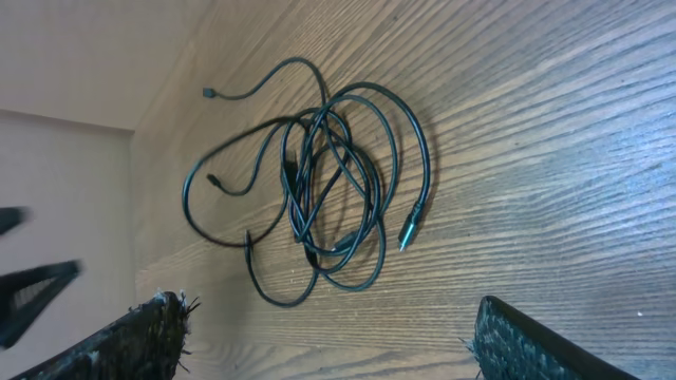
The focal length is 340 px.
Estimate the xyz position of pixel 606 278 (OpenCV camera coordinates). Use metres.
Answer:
(0.140, 0.046, 0.175)

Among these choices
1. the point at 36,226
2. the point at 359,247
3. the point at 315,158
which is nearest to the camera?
the point at 359,247

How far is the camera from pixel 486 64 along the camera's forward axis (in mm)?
224

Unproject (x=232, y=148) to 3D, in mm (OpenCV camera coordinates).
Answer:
(-146, -57, 491)

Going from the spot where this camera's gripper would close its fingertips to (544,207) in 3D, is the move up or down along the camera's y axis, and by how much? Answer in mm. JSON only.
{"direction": "up", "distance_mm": 24}

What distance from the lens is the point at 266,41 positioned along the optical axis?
0.43 m

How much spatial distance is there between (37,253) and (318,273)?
798 mm

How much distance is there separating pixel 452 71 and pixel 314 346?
0.28 metres

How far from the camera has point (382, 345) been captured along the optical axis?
0.28 m

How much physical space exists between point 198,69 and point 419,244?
527 mm

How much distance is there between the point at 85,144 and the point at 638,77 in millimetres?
1111

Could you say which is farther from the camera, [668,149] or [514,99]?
[514,99]

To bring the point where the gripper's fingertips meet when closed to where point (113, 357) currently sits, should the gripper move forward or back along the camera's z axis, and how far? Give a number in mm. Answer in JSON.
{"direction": "back", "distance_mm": 30}

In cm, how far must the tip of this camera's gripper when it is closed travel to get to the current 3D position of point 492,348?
4.2

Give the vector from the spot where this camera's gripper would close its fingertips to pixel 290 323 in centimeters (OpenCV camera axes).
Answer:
(-4.8, 11.3, 27.8)

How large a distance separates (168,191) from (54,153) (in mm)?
411

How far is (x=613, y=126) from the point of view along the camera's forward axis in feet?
0.57

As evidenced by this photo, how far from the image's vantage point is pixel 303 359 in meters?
0.35

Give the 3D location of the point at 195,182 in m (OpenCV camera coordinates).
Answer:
(-0.239, -0.011, 0.589)

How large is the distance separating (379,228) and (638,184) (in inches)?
6.52

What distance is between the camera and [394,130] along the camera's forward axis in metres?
0.28

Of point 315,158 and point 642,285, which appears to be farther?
point 315,158

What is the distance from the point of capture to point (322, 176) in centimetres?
34.2

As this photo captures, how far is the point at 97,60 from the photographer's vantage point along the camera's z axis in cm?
65.8

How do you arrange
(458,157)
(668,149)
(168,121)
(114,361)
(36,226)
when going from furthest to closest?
(36,226), (168,121), (458,157), (668,149), (114,361)

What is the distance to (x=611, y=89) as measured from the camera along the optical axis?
176 millimetres

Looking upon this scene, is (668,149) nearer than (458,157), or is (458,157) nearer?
(668,149)
